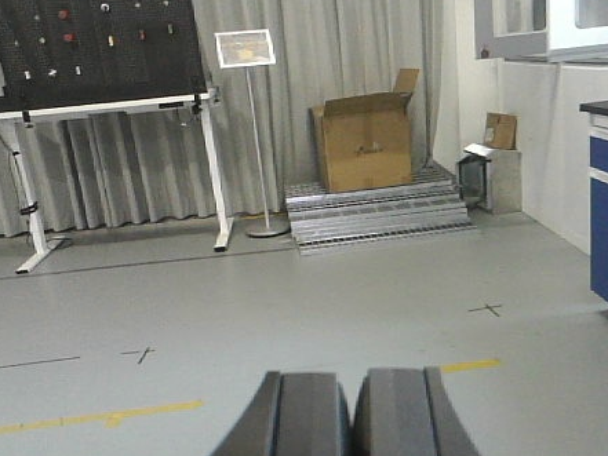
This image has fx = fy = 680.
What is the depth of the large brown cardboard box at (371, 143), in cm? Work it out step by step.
Actual span ≈ 52.0 cm
Endpoints: (365, 96), (377, 186)
Span in the image = √((377 − 365)² + (186 − 96)²) = 91 px
Depth = focal length × actual span ÷ span in the image = 680 × 52.0 ÷ 91 = 388.6 cm
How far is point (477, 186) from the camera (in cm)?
408.7
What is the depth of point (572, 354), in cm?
220.7
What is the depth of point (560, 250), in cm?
323.3
